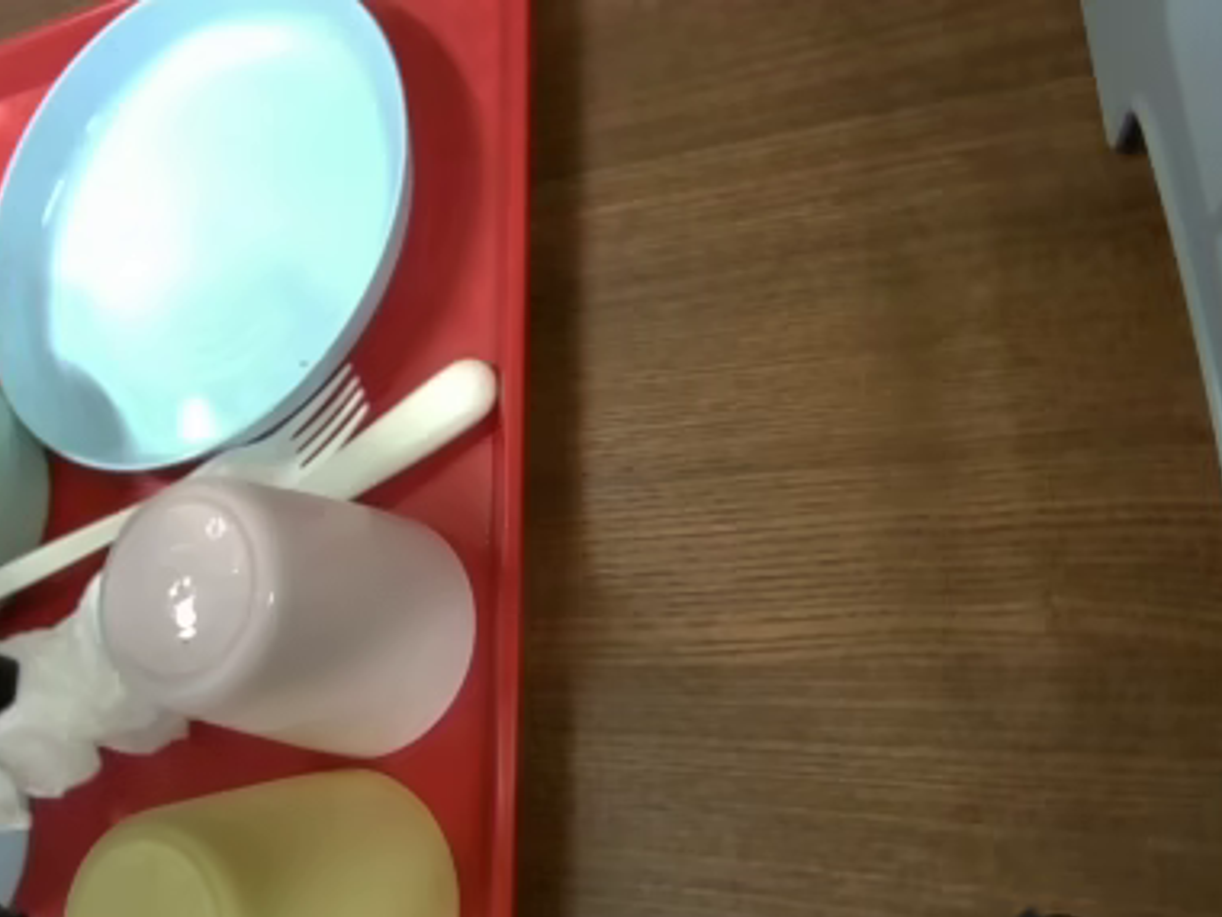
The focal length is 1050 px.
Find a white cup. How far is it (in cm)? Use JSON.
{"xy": [284, 596], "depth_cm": 23.9}
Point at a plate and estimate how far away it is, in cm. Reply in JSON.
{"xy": [204, 191], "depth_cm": 37.9}
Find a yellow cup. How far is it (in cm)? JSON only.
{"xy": [262, 905], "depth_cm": 23.0}
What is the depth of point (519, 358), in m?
0.30
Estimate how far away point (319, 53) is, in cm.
36.3
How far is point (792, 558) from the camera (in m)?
0.28
